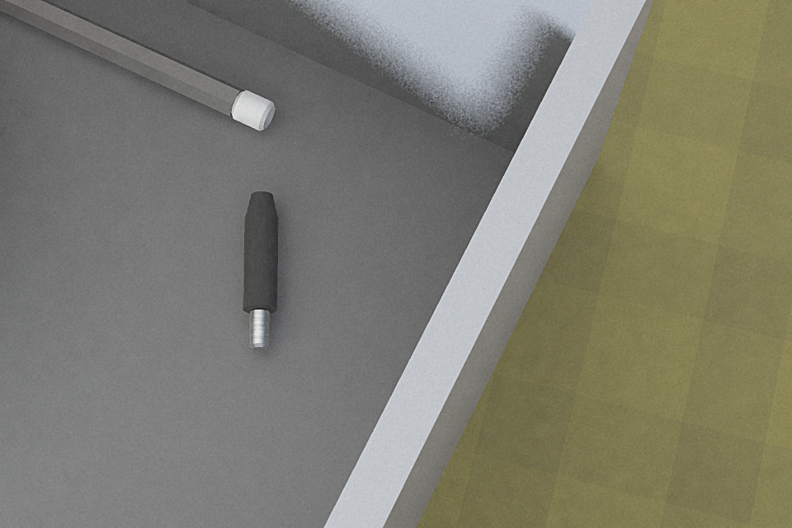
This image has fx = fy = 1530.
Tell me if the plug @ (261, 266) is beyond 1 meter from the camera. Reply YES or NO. NO
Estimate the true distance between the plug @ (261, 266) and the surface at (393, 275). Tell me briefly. Roughly 0.037 meters.
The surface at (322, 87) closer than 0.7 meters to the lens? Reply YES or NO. YES
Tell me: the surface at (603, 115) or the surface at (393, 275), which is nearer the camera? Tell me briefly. The closer one is the surface at (603, 115).
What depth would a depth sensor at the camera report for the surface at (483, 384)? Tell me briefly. 0.401 meters.
